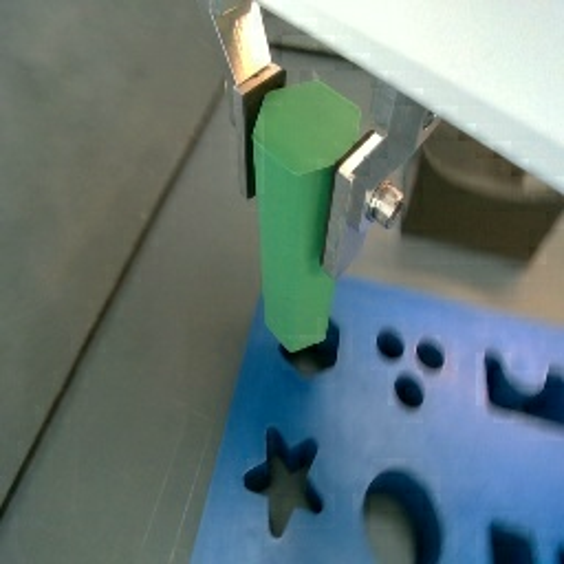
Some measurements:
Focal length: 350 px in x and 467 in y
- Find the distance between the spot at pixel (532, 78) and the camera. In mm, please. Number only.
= 63
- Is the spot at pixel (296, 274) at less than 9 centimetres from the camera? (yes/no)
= no
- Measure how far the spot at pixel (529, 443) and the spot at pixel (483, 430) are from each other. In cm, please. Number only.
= 2.5
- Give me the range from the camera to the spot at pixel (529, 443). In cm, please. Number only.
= 20.0
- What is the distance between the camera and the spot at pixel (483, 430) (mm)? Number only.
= 204
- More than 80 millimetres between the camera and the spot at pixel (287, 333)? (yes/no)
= yes
